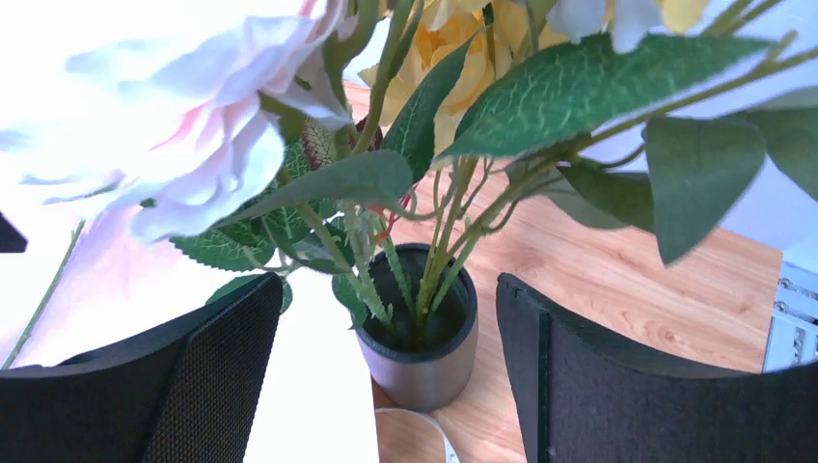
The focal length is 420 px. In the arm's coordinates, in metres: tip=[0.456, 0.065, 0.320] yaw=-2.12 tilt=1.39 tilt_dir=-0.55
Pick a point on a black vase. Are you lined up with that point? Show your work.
Black vase: at (422, 373)
Where the gripper would land if lowered straight down: (397, 345)
Gap right in the picture ≈ 0.014 m
Gap up in the picture ≈ -0.008 m
Picture right, in the arm's axes = (cos(yaw), sin(yaw)) = (cos(-2.12), sin(-2.12)) = (-0.522, -0.853)
Picture up, in the arm's axes = (-sin(yaw), cos(yaw)) = (0.853, -0.522)
Move = gap right · picture right + gap up · picture up = 0.014 · (-0.522, -0.853) + (-0.008) · (0.853, -0.522) = (-0.014, -0.008) m
Target = tip + move = (0.456, 0.065) + (-0.014, -0.008) = (0.442, 0.057) m
Distance to move = √((-0.014)² + (-0.008)²) = 0.016 m
Lined up (within 0.02 m)? 0.016 < 0.02, so yes
